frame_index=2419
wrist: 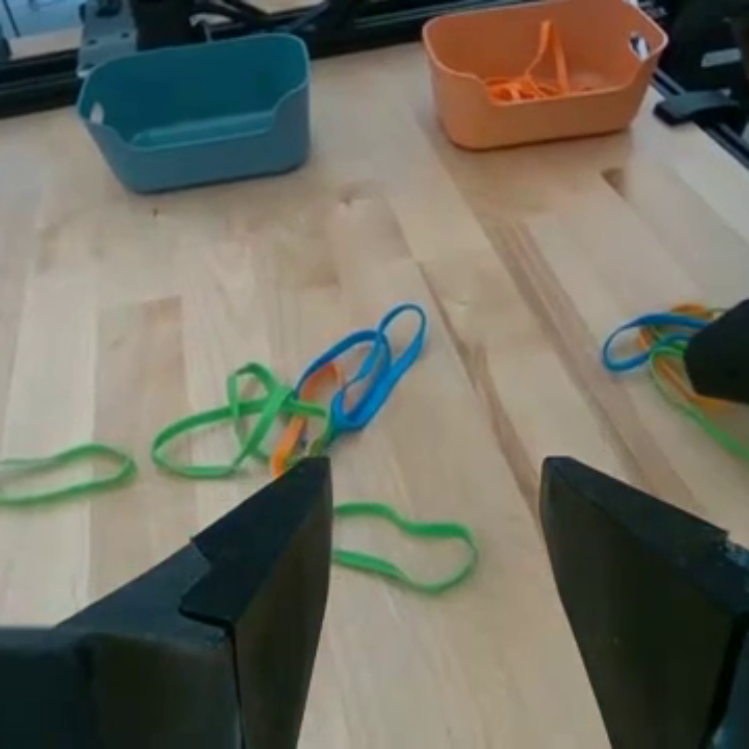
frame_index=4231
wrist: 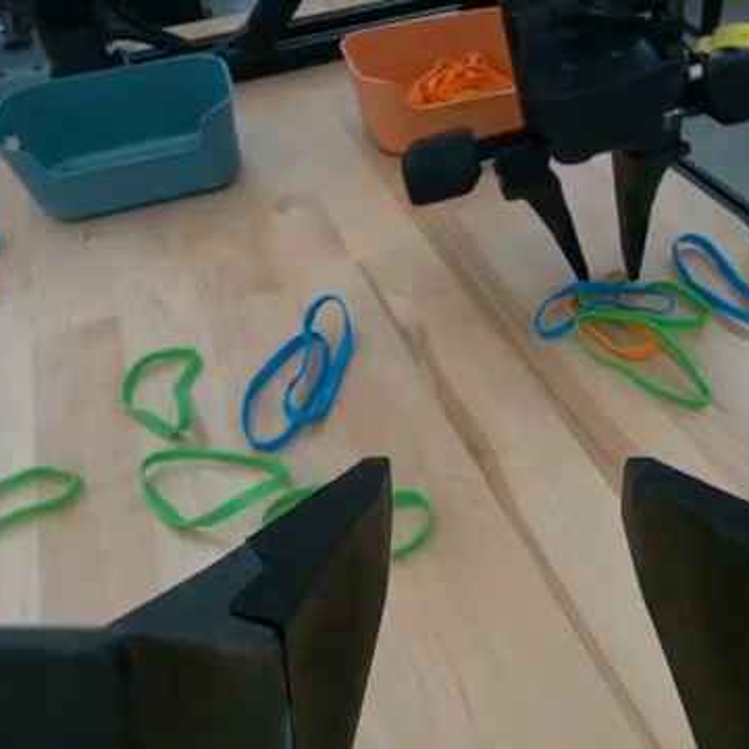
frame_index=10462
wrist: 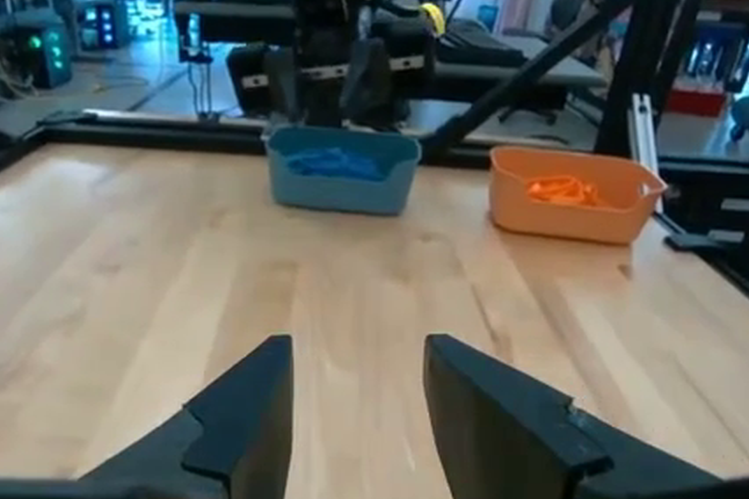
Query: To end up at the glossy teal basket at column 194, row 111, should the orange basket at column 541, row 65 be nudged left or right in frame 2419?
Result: Left.
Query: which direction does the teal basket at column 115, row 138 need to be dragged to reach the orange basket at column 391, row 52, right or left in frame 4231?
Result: Right.
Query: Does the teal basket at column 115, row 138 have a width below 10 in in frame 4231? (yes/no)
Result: Yes.
